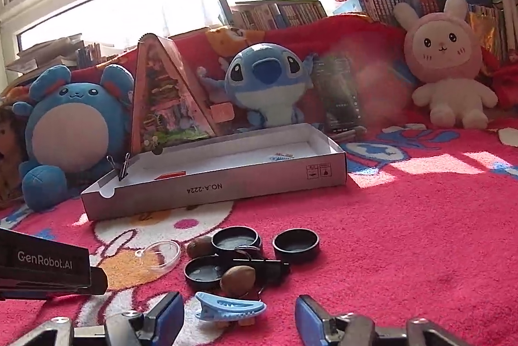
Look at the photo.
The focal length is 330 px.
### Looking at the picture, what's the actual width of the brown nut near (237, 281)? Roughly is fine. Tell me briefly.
Just about 2 centimetres.

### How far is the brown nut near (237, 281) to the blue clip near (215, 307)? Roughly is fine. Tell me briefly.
About 3 centimetres, straight-line.

